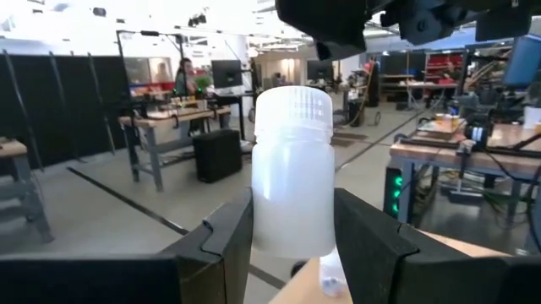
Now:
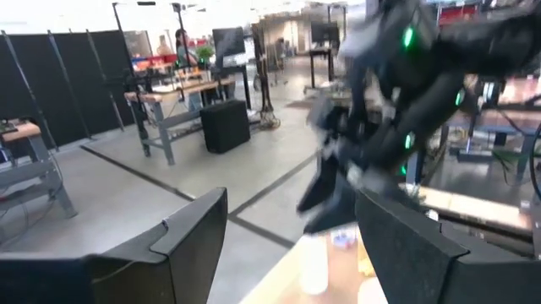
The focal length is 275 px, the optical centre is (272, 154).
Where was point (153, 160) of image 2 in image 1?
[141, 185]
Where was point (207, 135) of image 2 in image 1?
[199, 163]
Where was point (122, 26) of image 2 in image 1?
[123, 52]
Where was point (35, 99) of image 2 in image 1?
[26, 118]
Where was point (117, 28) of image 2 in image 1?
[119, 54]
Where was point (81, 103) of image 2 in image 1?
[74, 124]
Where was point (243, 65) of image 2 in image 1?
[240, 96]
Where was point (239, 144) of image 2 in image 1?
[230, 174]
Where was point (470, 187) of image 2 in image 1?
[462, 228]
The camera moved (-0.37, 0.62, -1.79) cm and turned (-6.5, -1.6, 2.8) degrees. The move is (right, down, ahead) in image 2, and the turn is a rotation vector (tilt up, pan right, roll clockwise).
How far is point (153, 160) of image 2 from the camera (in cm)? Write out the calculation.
Same point in image 1: (141, 185)
Lens distortion: small
With the camera's turn undone = (141, 185) rotated by (6.5, 1.6, -2.8) degrees = (152, 160)
Shift in x = 152 - 153 = -1 px, too small to triangulate
Depth ≈ 350.6 cm
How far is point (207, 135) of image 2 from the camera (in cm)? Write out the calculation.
Same point in image 1: (199, 163)
Lens distortion: small
With the camera's turn undone = (199, 163) rotated by (6.5, 1.6, -2.8) degrees = (207, 135)
Shift in x = 207 - 207 = 0 px, too small to triangulate
Depth ≈ 350.3 cm
